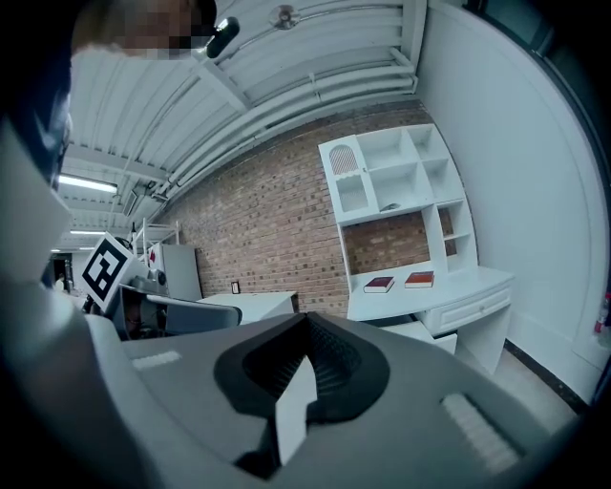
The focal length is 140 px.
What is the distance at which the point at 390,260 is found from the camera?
1.145 metres

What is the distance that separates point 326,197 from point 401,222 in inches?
28.04

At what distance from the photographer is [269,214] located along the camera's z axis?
1515 millimetres

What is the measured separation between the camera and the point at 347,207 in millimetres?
980

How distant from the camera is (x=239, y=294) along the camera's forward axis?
158.7 cm

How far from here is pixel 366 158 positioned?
114.3 centimetres

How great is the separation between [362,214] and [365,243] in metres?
0.374

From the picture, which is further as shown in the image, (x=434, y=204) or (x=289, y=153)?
(x=289, y=153)

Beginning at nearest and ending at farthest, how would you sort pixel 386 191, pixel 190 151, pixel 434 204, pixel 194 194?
1. pixel 434 204
2. pixel 386 191
3. pixel 190 151
4. pixel 194 194

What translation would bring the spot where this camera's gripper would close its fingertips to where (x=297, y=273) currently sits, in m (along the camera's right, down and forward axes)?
(-0.097, 0.258, 1.302)

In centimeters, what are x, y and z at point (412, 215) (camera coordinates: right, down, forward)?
(90.5, -23.1, 108.5)

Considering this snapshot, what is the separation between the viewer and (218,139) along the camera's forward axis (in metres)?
1.287

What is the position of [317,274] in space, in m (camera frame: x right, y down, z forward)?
(0.089, 0.307, 1.346)

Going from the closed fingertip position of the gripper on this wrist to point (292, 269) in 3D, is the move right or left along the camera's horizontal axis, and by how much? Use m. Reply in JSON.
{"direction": "left", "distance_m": 0.146}

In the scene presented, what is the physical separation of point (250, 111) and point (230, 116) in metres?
0.500

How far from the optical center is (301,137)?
1.417 meters

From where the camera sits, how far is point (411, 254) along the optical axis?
108.8cm

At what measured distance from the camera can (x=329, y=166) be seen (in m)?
0.992

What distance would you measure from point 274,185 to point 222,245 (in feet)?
3.400

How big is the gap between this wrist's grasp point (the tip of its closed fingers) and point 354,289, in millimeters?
1013

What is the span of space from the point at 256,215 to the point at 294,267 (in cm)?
73.4

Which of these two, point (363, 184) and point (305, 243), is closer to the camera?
point (363, 184)

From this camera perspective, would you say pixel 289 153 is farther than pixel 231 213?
No

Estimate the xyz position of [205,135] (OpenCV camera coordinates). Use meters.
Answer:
(-1.400, -1.466, 1.472)

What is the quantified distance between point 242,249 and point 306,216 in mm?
883

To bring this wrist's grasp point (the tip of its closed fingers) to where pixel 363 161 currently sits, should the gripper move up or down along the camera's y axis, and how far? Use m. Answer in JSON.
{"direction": "up", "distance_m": 0.622}

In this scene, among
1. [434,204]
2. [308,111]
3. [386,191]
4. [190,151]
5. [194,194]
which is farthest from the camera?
[194,194]
